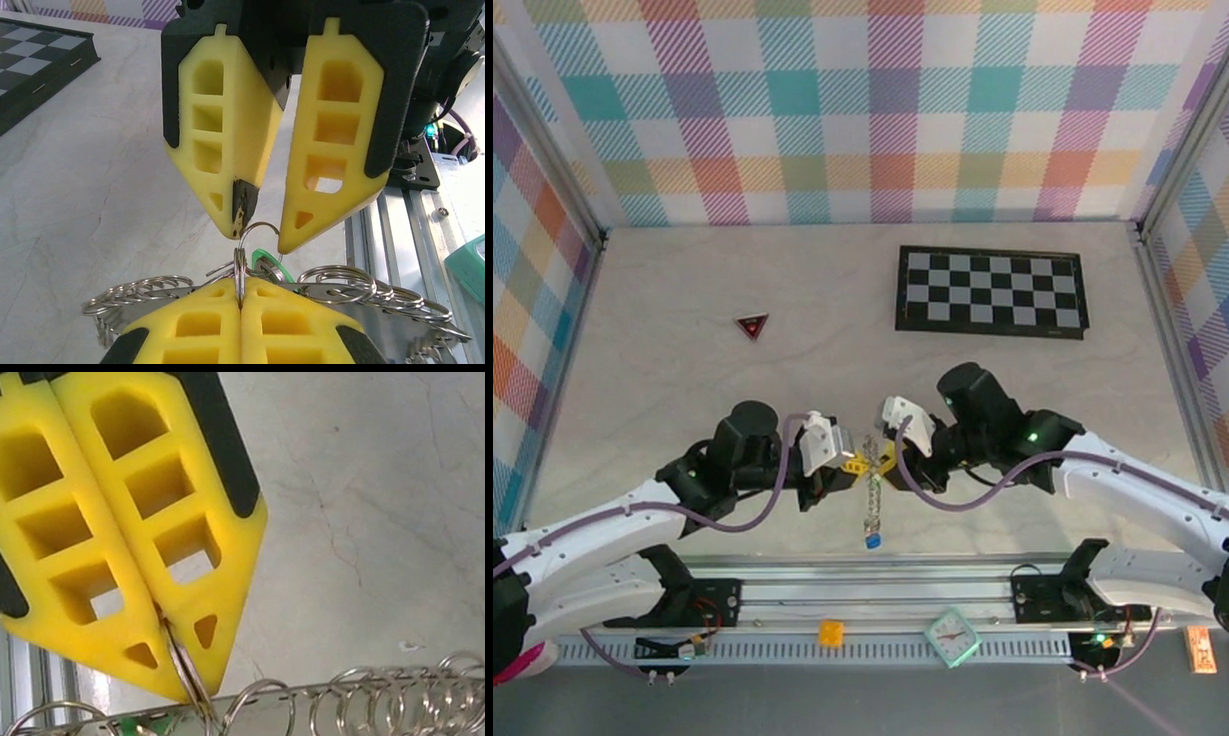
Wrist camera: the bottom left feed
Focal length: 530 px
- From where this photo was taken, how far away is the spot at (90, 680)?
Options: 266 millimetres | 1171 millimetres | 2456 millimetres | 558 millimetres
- 266 millimetres
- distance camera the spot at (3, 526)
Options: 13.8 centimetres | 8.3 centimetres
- 8.3 centimetres
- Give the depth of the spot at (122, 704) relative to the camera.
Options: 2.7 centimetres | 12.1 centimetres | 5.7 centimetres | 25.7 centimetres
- 25.7 centimetres
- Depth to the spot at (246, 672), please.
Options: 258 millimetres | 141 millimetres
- 258 millimetres
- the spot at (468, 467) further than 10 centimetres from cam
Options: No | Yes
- Yes
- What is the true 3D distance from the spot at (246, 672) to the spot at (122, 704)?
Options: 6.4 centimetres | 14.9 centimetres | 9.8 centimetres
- 6.4 centimetres
